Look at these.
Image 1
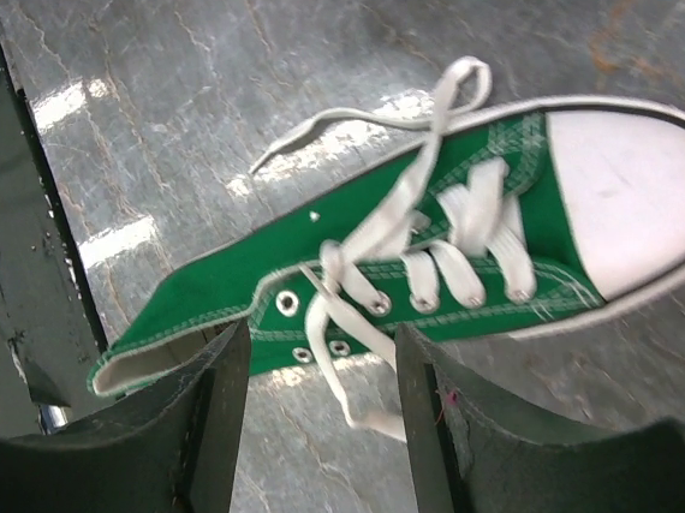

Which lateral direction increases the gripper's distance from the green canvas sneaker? left
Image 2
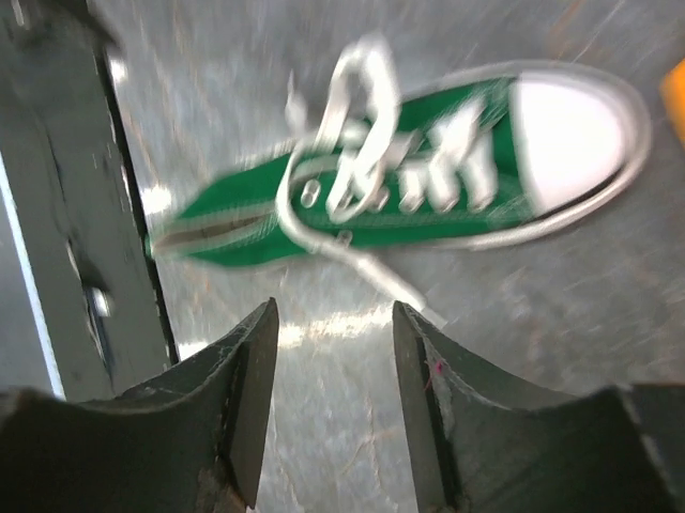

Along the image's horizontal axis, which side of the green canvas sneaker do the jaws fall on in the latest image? left
